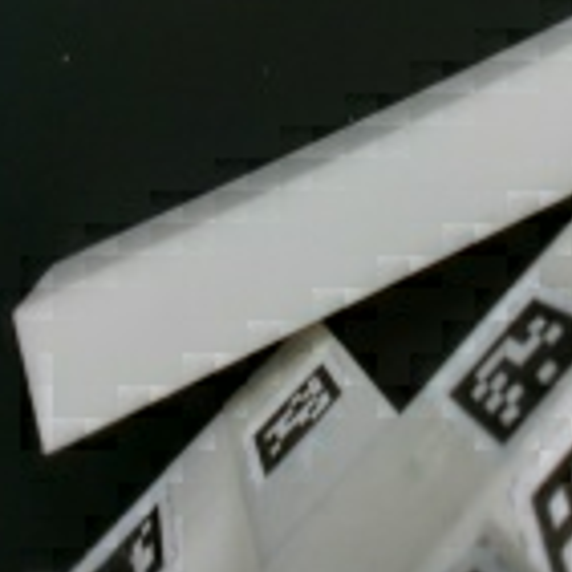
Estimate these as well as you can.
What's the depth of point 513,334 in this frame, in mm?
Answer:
126 mm.
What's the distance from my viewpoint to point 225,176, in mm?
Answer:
181 mm.
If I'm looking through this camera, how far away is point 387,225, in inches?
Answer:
6.1 in.
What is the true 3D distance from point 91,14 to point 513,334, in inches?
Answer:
4.6 in.
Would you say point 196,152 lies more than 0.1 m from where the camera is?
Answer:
Yes.
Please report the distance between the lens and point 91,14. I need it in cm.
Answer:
17.5 cm.
